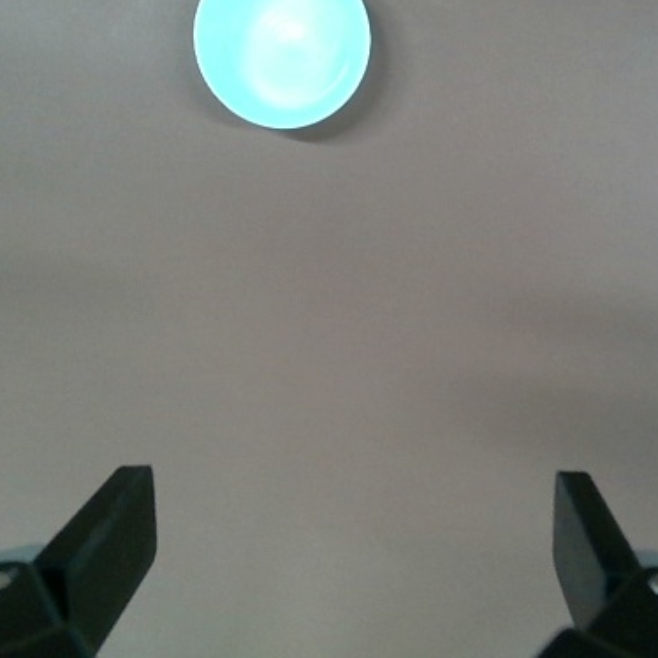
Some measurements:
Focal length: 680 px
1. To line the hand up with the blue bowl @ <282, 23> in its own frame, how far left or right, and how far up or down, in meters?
Left by 0.075m, then up by 0.176m.
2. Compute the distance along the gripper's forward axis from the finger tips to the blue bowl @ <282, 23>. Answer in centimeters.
Roughly 35.2cm.
